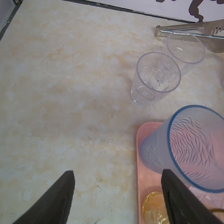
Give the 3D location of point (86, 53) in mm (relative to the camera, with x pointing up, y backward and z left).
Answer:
(145, -330, 67)

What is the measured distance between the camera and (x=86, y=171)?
24.2 centimetres

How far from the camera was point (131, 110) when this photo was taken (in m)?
0.288

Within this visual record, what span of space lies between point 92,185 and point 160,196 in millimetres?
125

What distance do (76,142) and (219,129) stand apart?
0.766 feet

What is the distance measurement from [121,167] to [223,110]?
29.1 cm

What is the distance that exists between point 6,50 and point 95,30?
9.22 inches

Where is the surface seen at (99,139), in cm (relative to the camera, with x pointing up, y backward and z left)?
(-5.3, -26.2, 2.6)

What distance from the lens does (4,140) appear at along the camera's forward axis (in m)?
0.249

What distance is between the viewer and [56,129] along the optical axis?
0.263 m

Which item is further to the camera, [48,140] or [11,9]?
[11,9]

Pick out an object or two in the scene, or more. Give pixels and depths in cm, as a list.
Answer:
- tall ribbed blue tumbler (188, 147): 20.3 cm

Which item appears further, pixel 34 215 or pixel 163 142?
pixel 163 142

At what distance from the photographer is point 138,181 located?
236mm

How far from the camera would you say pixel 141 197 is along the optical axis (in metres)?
0.232

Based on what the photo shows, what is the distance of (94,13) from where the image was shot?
383 mm

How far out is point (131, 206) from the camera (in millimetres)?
229

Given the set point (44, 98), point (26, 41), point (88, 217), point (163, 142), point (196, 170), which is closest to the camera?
point (163, 142)
